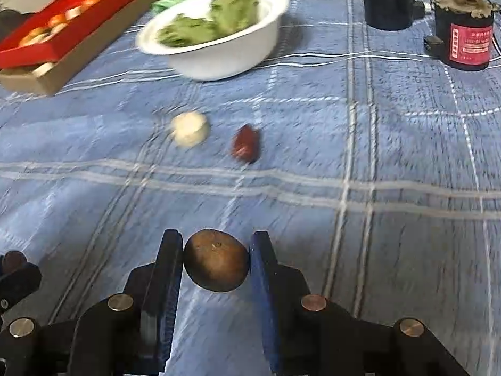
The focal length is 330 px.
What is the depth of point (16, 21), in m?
1.106
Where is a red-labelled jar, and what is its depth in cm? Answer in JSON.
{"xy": [466, 35], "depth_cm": 19.0}
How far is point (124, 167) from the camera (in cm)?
25.4
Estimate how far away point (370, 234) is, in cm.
15.4
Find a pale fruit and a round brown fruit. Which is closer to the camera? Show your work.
Pale fruit: at (189, 128), depth ~ 24.3 cm
Round brown fruit: at (217, 259), depth ~ 11.2 cm
Depths: 11.2 < 24.3
Closer: round brown fruit
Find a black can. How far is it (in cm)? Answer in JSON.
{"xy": [387, 0], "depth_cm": 25.9}
